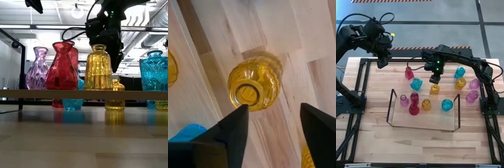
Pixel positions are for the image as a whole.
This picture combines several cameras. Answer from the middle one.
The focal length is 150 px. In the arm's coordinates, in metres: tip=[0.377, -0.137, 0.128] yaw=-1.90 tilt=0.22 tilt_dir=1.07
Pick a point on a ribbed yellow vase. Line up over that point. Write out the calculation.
Ribbed yellow vase: pixel (251, 88)
Where the gripper would land: (286, 69)
Offset right in the picture ≈ -0.028 m
Offset up in the picture ≈ 0.000 m
Picture right, in the arm's axes = (cos(yaw), sin(yaw)) = (cos(-1.90), sin(-1.90)) = (-0.323, -0.946)
Picture up, in the arm's axes = (-sin(yaw), cos(yaw)) = (0.946, -0.323)
Move = offset right × picture right + offset up × picture up = -0.028 × (-0.323, -0.946) + 0.000 × (0.946, -0.323) = (0.009, 0.026) m
Goal = tip + move = (0.377, -0.137) + (0.009, 0.026) = (0.386, -0.111) m
Distance to move = √(0.009² + 0.026²) = 0.028 m
Already lined up (within 0.02 m)? 0.028 ≥ 0.02, so no
